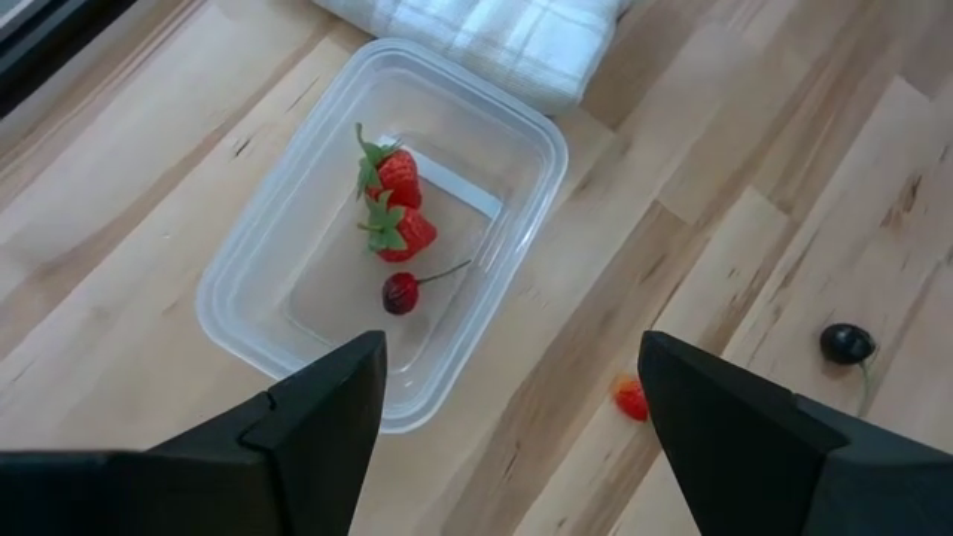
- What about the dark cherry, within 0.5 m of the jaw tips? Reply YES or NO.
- YES
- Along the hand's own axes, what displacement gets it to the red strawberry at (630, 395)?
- right: 0.074 m; down: 0.102 m; forward: 0.135 m
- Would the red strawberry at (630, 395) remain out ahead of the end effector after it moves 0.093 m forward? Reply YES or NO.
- YES
